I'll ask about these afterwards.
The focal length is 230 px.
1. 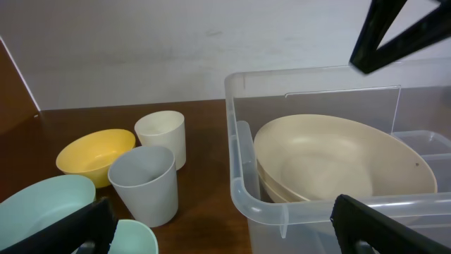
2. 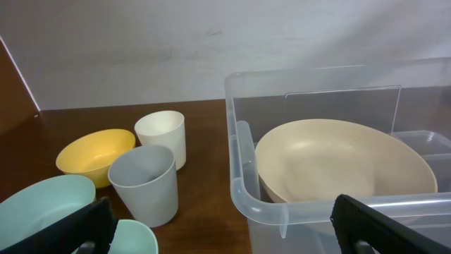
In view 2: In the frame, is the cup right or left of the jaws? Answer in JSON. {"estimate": "left"}
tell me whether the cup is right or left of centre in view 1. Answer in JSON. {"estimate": "left"}
